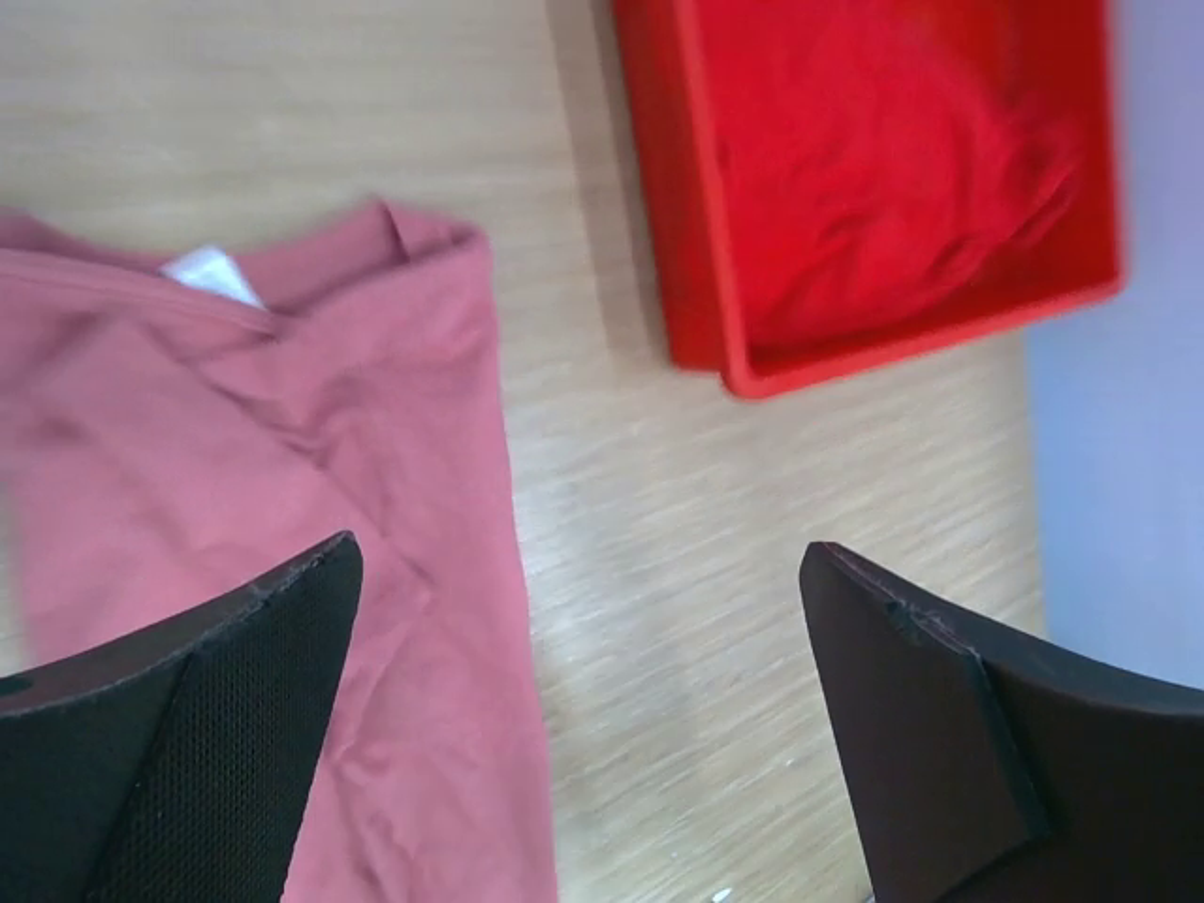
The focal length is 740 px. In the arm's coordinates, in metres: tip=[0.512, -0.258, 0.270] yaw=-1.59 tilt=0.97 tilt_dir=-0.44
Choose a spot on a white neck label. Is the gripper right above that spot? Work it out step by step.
White neck label: at (217, 277)
Where the gripper would land: (329, 479)
Error right in the picture: about -0.050 m
Error up in the picture: about 0.095 m
Picture right, in the arm's axes = (cos(yaw), sin(yaw)) = (cos(-1.59), sin(-1.59)) = (-0.019, -1.000)
Picture up, in the arm's axes = (-sin(yaw), cos(yaw)) = (1.000, -0.019)
Move = error right * picture right + error up * picture up = -0.050 * (-0.019, -1.000) + 0.095 * (1.000, -0.019) = (0.096, 0.048) m
Goal = tip + move = (0.512, -0.258) + (0.096, 0.048) = (0.608, -0.210) m
Length of the move = sqrt(0.096^2 + 0.048^2) = 0.107 m
Lined up (within 0.02 m)? 0.107 >= 0.02, so no
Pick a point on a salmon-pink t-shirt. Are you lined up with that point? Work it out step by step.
Salmon-pink t-shirt: at (283, 490)
Where the gripper would land: (329, 479)
Error right in the picture: about -0.021 m
Error up in the picture: about -0.004 m
Picture right, in the arm's axes = (cos(yaw), sin(yaw)) = (cos(-1.59), sin(-1.59)) = (-0.019, -1.000)
Picture up, in the arm's axes = (-sin(yaw), cos(yaw)) = (1.000, -0.019)
Move = error right * picture right + error up * picture up = -0.021 * (-0.019, -1.000) + (-0.004) * (1.000, -0.019) = (-0.004, 0.021) m
Goal = tip + move = (0.512, -0.258) + (-0.004, 0.021) = (0.508, -0.237) m
Length of the move = sqrt((-0.004)^2 + 0.021^2) = 0.021 m
Lined up (within 0.02 m)? 0.021 >= 0.02, so no
